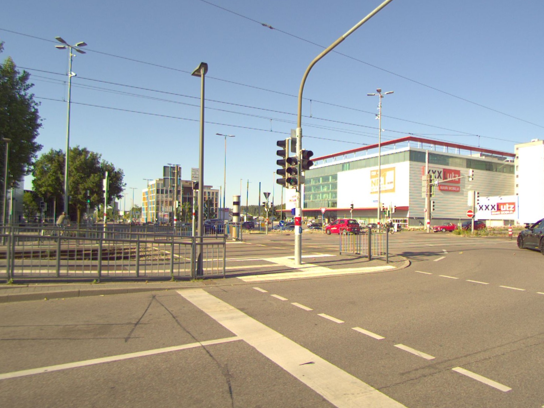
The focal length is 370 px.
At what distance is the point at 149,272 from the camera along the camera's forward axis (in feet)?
27.0

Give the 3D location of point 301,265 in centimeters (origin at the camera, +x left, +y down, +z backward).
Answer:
(-81, 161, -1005)

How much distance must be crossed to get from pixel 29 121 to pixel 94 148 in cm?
1995

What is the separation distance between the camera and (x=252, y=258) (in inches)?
427

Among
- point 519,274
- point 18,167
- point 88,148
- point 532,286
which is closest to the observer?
point 532,286

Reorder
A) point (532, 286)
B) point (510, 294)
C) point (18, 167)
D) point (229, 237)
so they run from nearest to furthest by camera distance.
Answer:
point (510, 294) < point (532, 286) < point (229, 237) < point (18, 167)

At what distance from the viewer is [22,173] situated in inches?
1354

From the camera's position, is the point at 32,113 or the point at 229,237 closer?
the point at 229,237

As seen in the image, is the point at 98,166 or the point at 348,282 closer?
the point at 348,282

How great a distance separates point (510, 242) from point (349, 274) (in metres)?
14.1

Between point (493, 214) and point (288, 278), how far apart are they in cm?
7807

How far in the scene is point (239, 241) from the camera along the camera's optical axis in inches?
690

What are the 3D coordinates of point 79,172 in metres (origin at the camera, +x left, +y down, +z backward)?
(25.01, -3.94, -46.88)

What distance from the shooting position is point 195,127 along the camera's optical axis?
8085 millimetres

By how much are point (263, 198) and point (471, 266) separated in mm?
27434

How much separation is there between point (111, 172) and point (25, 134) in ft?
64.6

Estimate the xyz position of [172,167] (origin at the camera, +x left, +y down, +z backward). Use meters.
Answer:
(9.17, -3.25, -33.59)

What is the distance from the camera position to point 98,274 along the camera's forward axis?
22.6 feet

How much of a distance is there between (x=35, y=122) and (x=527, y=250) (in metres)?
36.2

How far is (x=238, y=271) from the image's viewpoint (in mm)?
8761

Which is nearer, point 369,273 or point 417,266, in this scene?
point 369,273

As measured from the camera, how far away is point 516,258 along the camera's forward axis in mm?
12504

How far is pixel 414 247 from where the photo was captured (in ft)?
51.3
